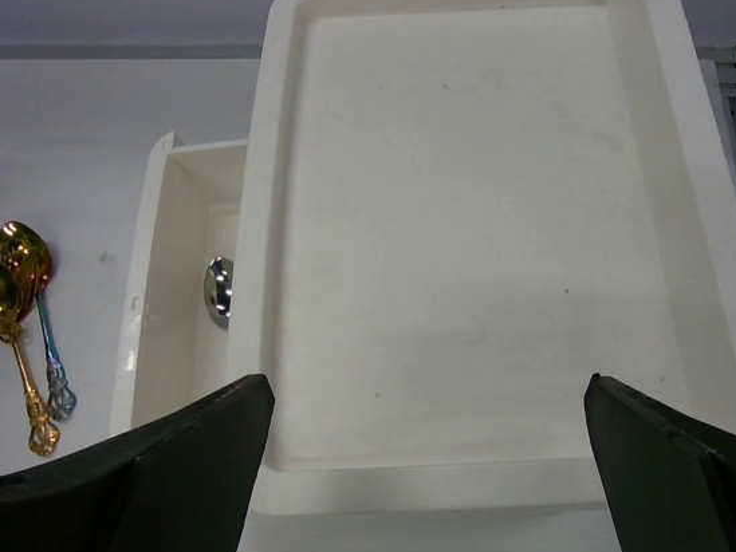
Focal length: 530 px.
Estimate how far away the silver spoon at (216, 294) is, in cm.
38.8
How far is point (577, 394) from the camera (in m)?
0.203
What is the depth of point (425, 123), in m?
0.252
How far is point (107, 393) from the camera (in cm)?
46.2
